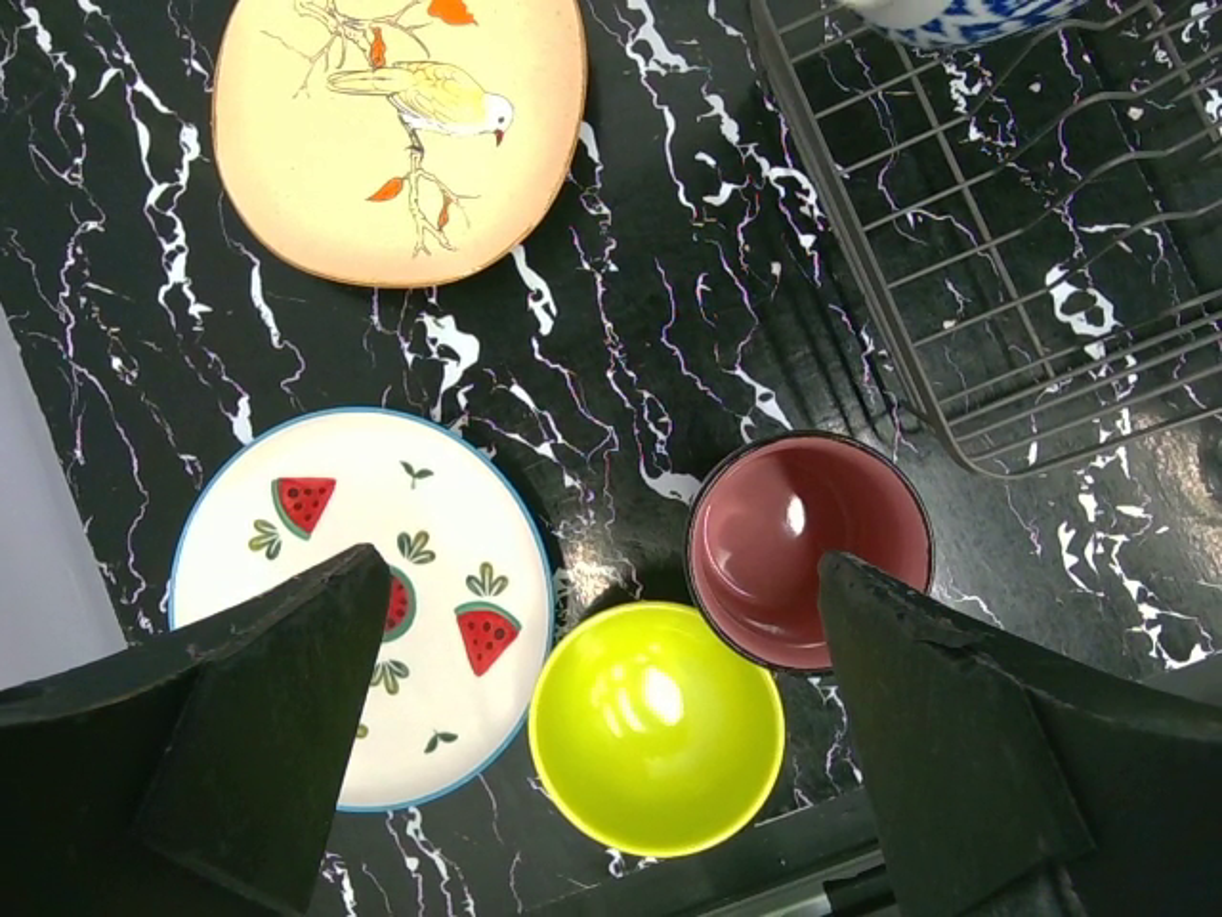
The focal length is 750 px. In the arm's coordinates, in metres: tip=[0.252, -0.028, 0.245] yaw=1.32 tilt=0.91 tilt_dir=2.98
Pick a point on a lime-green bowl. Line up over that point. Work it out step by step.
Lime-green bowl: pixel (655, 725)
Going straight down, the gripper lands at: (658, 522)
Gap right in the image ~ 0.001 m
Gap up in the image ~ -0.098 m
Image right, in the arm's axes = (cos(yaw), sin(yaw)) = (cos(1.32), sin(1.32)) = (0.248, 0.969)
Image up, in the arm's axes = (-sin(yaw), cos(yaw)) = (-0.969, 0.248)
Move = gap right * image right + gap up * image up = 0.001 * (0.248, 0.969) + (-0.098) * (-0.969, 0.248) = (0.095, -0.023) m
Target = tip + move = (0.252, -0.028) + (0.095, -0.023) = (0.347, -0.051) m
Distance to move = sqrt(0.095**2 + (-0.023)**2) = 0.098 m
Lined up to begin with (within 0.02 m)? 0.098 >= 0.02, so no
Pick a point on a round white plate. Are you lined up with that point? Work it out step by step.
Round white plate: pixel (329, 482)
Going straight down, the gripper lands at: (658, 522)
Gap right in the image ~ -0.173 m
Gap up in the image ~ 0.019 m
Image right, in the arm's axes = (cos(yaw), sin(yaw)) = (cos(1.32), sin(1.32)) = (0.248, 0.969)
Image up, in the arm's axes = (-sin(yaw), cos(yaw)) = (-0.969, 0.248)
Move = gap right * image right + gap up * image up = -0.173 * (0.248, 0.969) + 0.019 * (-0.969, 0.248) = (-0.061, -0.163) m
Target = tip + move = (0.252, -0.028) + (-0.061, -0.163) = (0.191, -0.191) m
Distance to move = sqrt((-0.061)**2 + (-0.163)**2) = 0.174 m
Lined up (within 0.02 m)? 0.174 >= 0.02, so no
